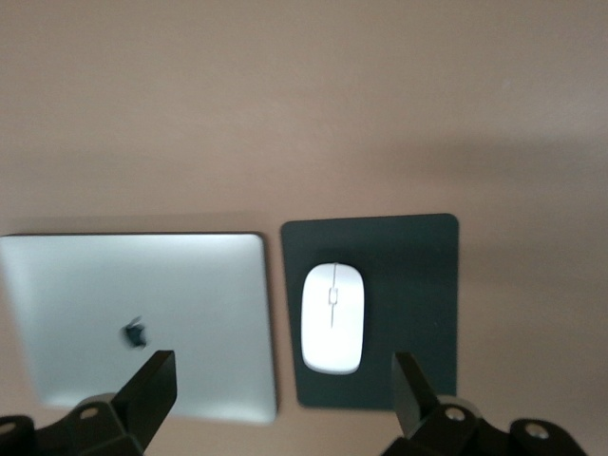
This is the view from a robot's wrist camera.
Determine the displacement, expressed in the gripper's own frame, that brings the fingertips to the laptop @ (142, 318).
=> 16.5 centimeters to the left / 5.0 centimeters down / 22.3 centimeters forward
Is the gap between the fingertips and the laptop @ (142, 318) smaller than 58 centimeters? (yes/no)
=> yes
